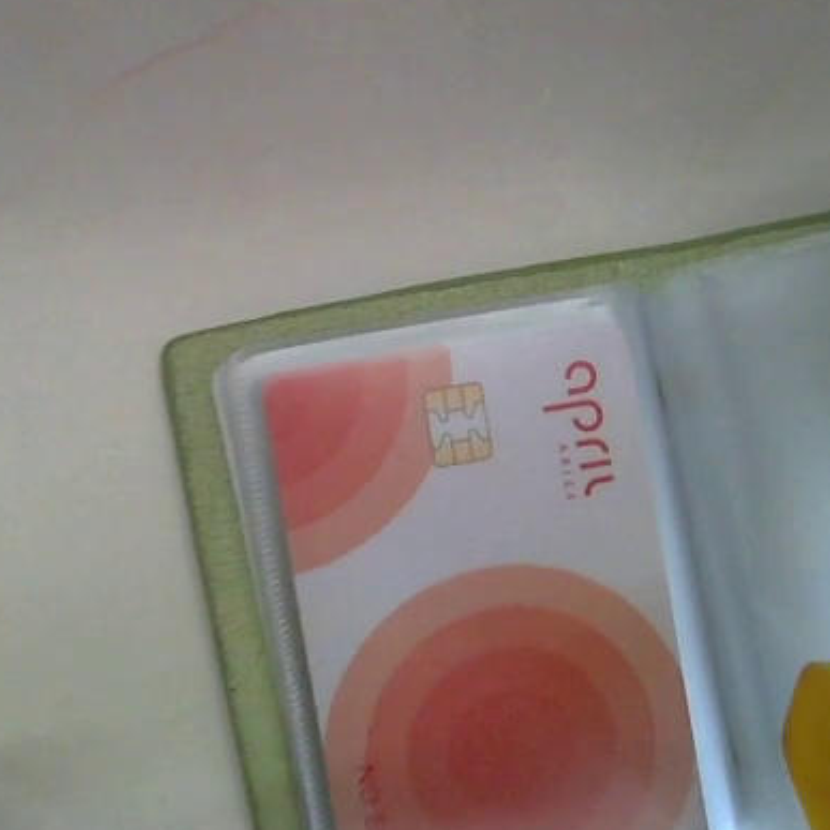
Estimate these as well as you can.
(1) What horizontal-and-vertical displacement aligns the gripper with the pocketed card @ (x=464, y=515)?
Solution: Right: 1.5 centimeters / up: 0.3 centimeters
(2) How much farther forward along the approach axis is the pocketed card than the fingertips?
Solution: 3.3 centimeters
